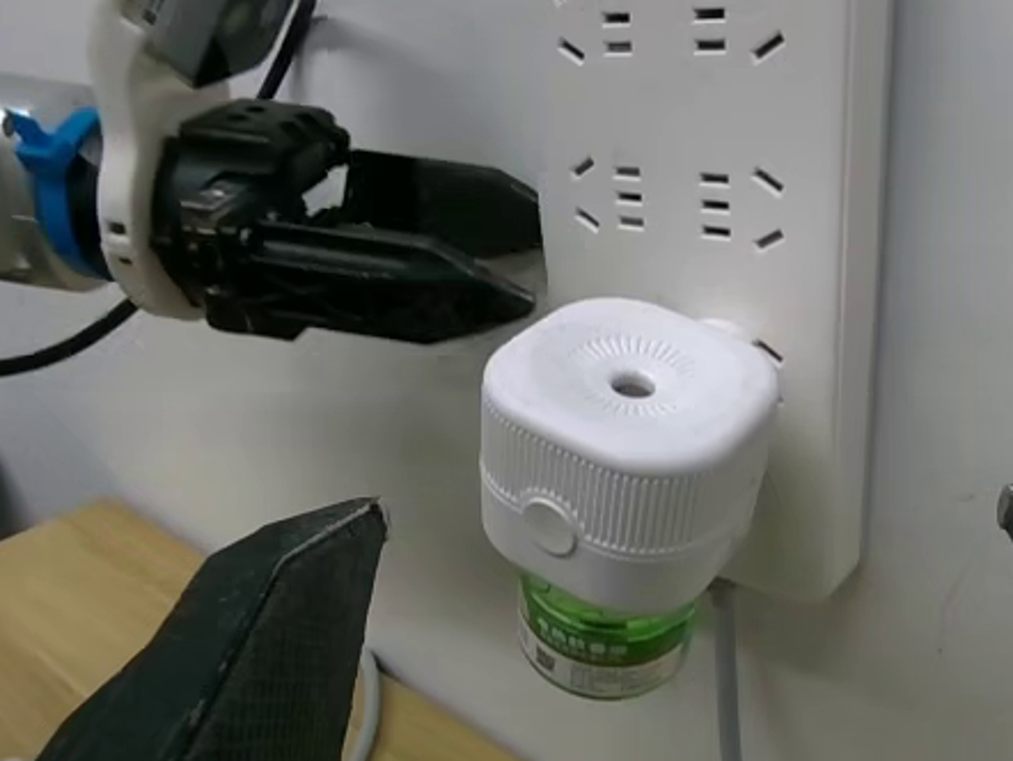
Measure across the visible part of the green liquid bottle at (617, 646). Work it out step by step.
Real size ≈ 4.2 cm
Endpoints: (520, 631), (683, 656)
Size in pixels = √((683 - 520)² + (656 - 631)²) = 165 px
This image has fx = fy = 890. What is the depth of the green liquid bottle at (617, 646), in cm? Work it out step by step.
Depth = focal length · real size / size in pixels = 890 · 4.2 / 165 = 22.7 cm
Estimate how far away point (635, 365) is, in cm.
20.0
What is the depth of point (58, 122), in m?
0.257
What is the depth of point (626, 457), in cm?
17.2
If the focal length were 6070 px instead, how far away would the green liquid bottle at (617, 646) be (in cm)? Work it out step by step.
Depth = focal length · real size / size in pixels = 6070 · 4.2 / 165 = 154.5 cm
